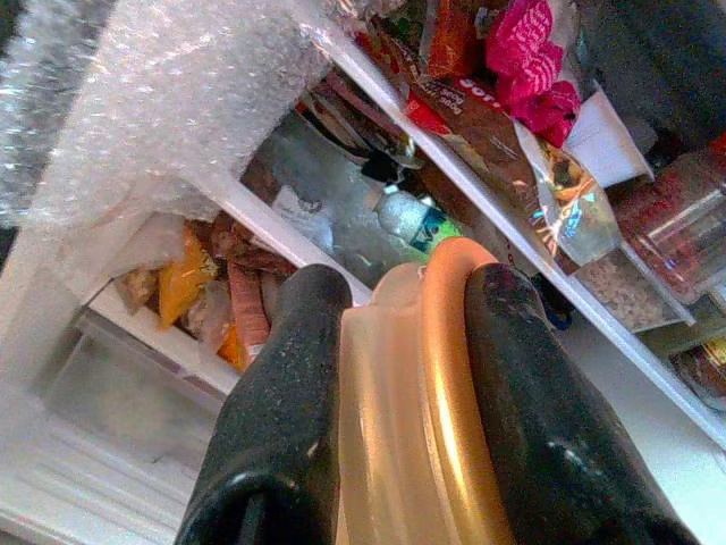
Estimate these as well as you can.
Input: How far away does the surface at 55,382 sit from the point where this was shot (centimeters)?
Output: 60.2 centimeters
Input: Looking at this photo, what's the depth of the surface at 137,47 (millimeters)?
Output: 190 millimeters
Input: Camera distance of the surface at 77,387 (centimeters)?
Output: 60.4 centimeters
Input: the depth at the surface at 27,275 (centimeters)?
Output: 28.8 centimeters
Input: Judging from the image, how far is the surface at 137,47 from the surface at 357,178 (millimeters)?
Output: 425 millimeters
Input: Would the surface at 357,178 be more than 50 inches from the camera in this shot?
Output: No
